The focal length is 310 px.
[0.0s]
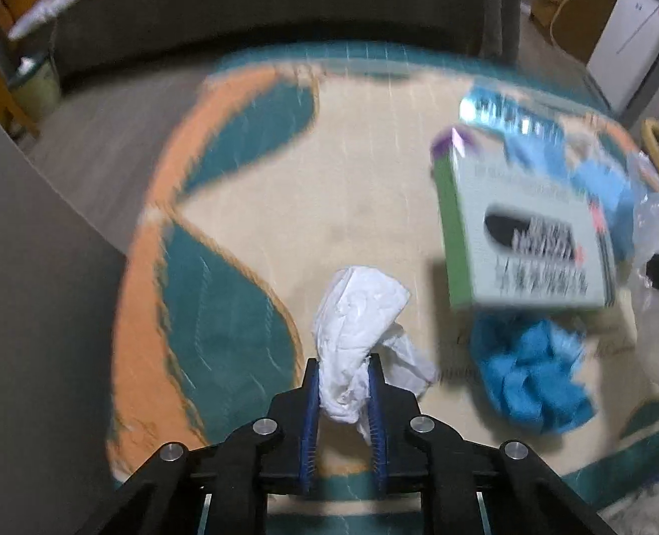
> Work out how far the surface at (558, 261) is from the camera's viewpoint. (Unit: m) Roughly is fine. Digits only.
0.12
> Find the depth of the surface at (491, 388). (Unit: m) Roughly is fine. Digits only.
0.12
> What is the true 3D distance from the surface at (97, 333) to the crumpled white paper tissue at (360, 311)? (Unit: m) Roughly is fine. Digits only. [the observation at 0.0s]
0.18
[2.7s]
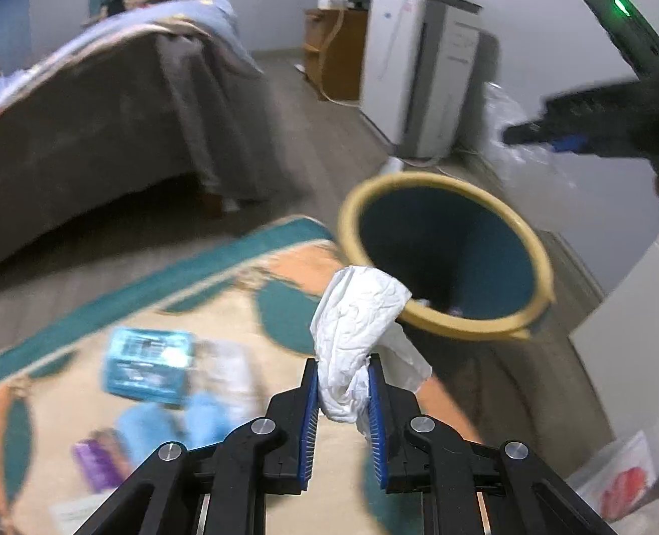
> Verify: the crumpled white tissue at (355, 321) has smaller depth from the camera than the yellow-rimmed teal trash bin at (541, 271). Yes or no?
Yes
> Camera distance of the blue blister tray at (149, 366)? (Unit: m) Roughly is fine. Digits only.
0.23
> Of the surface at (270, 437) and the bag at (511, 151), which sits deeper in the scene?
bag at (511, 151)
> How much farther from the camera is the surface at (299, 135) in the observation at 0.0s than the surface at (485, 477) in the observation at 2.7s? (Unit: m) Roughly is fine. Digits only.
0.15
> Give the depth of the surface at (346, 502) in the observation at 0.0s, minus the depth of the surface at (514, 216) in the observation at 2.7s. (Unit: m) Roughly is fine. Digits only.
-0.26
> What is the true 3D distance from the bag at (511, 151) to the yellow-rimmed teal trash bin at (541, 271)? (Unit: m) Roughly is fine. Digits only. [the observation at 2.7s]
0.19
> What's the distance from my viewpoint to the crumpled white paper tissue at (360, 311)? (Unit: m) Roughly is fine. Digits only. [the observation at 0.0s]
0.12
